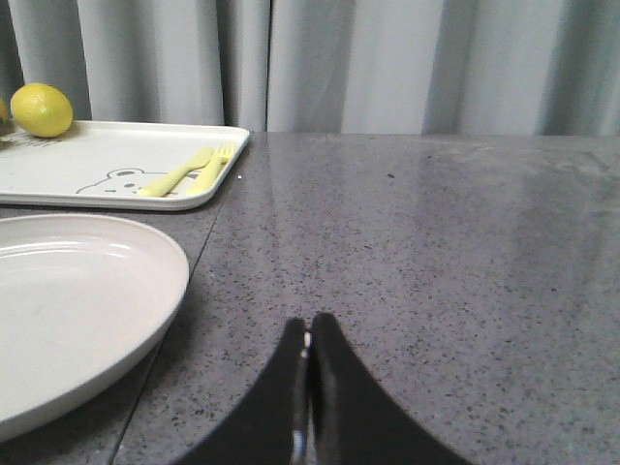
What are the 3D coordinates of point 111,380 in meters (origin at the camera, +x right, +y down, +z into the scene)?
(-0.083, 0.067, 0.203)

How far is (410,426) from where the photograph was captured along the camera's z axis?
0.069 meters

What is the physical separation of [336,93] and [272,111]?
9.9 centimetres

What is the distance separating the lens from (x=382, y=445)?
0.064m

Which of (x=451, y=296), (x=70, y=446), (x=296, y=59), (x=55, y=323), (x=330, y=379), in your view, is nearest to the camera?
(x=330, y=379)

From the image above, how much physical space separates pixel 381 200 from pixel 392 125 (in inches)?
11.12

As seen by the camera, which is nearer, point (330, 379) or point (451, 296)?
point (330, 379)

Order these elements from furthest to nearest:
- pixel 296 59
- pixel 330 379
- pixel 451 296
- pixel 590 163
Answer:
pixel 296 59, pixel 590 163, pixel 451 296, pixel 330 379

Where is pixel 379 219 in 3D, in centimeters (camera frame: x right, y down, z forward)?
(6.3, -0.2, 41.7)

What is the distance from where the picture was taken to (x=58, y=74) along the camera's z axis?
0.700 m

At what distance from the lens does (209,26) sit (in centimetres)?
64.9

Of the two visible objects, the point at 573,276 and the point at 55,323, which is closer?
the point at 55,323

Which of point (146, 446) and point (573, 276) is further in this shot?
point (573, 276)

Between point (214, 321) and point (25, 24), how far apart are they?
59.9 centimetres

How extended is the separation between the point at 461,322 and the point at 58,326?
0.752 feet

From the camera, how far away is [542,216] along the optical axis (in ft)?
1.418

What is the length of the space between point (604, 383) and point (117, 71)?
671 millimetres

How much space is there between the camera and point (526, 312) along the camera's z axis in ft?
0.962

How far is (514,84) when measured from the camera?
69.2cm

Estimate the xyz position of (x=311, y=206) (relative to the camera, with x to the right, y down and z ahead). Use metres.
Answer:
(0.004, -0.013, 0.441)

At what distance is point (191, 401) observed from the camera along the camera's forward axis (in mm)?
220

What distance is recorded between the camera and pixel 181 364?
9.54 inches

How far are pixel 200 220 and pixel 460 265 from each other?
0.213 meters
